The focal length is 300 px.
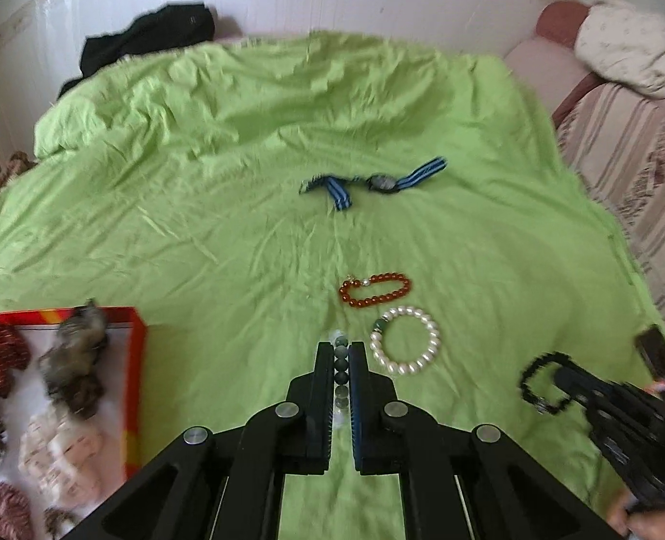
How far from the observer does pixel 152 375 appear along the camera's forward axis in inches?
8.20

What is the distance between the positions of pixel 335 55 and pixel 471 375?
1.643ft

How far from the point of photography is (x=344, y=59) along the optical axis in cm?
40.5

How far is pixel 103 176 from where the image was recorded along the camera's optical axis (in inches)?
14.05

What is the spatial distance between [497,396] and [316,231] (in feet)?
0.837

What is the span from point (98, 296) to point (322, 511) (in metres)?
0.301

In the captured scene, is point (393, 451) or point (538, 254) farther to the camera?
point (538, 254)

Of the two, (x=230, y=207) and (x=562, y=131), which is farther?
(x=562, y=131)

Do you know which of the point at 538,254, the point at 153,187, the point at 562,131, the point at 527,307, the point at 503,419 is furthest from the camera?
the point at 562,131

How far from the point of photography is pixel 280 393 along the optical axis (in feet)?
0.700

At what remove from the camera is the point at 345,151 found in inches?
16.97

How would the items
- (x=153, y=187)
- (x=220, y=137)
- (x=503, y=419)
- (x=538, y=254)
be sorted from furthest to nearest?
1. (x=220, y=137)
2. (x=153, y=187)
3. (x=538, y=254)
4. (x=503, y=419)

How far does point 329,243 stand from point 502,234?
0.238 metres

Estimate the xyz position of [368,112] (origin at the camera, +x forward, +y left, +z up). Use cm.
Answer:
(42.9, -5.7, 25.5)

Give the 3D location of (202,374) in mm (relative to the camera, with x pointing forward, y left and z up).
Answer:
(216, 108, -85)

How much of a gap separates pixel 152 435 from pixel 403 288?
269 millimetres

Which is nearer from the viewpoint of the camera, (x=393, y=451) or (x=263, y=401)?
(x=393, y=451)

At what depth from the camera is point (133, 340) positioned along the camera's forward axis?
0.677ft

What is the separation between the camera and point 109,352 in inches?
8.25

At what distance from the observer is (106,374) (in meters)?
0.195

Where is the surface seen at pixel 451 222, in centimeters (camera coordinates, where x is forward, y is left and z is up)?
(36.7, -15.7, 6.4)

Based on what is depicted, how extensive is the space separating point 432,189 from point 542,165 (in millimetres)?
269

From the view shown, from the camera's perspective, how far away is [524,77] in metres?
0.534
